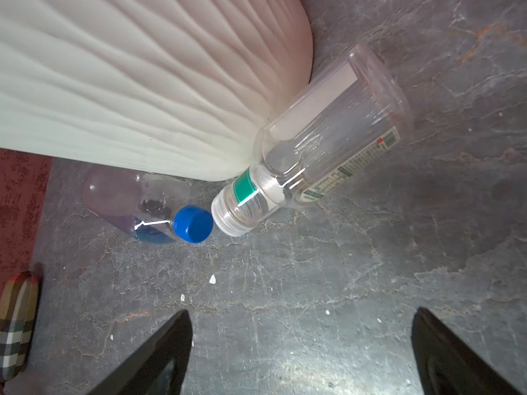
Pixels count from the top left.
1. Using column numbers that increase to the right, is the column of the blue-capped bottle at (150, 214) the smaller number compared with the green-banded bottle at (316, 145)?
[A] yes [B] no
A
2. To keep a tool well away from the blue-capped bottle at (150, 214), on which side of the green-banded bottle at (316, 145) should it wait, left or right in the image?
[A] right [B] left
A
